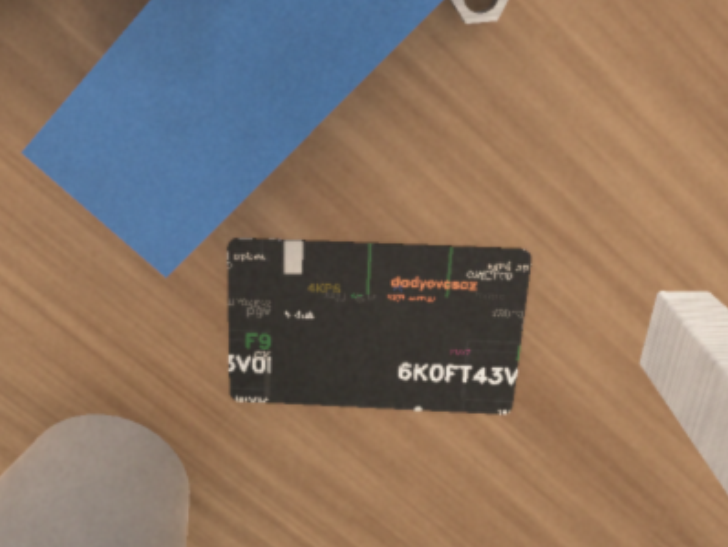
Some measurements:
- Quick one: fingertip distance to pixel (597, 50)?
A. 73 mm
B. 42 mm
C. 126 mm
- C.
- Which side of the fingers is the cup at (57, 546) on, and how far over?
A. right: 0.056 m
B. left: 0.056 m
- B.
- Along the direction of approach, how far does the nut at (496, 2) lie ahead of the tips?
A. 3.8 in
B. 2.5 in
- A.
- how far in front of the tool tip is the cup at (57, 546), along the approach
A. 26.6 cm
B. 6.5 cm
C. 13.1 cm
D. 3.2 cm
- D.
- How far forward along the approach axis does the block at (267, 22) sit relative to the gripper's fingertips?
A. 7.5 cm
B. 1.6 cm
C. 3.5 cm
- A.
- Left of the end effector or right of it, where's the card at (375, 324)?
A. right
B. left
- A.
